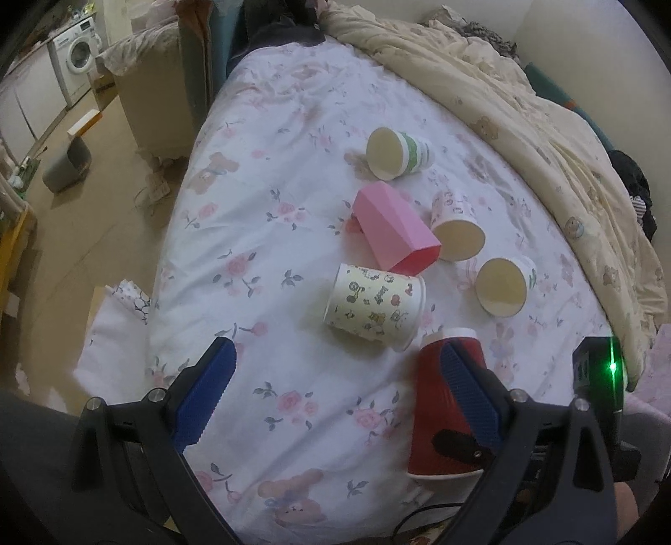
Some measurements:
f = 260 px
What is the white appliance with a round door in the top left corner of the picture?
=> It looks like a front-loading washing machine.
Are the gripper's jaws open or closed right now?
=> The gripper is open, with its two jaws spread wide apart.
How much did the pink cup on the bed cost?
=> Can't tell from the photo.
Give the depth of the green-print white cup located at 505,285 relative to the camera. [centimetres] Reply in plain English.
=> Around 24.9 centimeters.
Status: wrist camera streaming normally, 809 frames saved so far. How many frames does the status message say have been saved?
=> 809 frames
